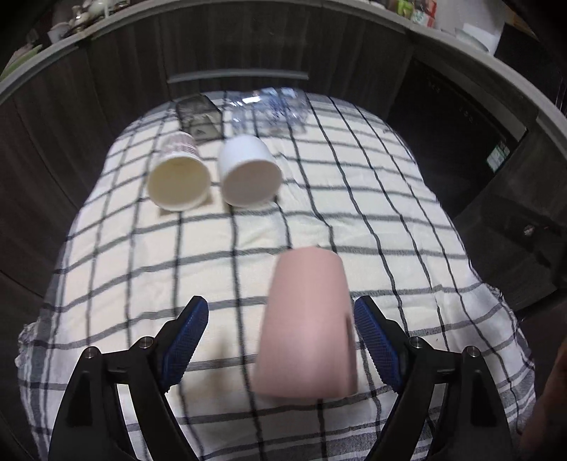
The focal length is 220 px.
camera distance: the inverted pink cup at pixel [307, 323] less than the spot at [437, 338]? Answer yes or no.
yes
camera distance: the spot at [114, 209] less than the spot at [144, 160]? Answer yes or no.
yes
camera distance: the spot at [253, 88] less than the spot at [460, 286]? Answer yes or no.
no
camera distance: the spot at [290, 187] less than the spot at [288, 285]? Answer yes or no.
no
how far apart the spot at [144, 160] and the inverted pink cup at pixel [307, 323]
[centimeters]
33.0 cm
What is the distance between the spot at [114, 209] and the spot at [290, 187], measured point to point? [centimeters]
24.2 cm
